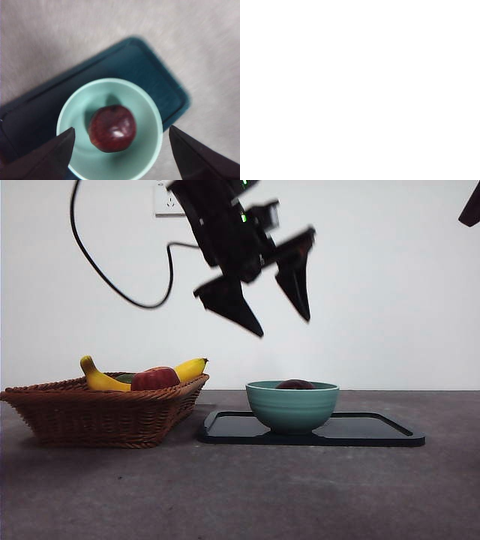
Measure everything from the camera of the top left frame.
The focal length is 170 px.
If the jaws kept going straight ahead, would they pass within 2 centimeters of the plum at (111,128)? Nope
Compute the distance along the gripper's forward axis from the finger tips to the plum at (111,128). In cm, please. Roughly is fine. 7 centimeters
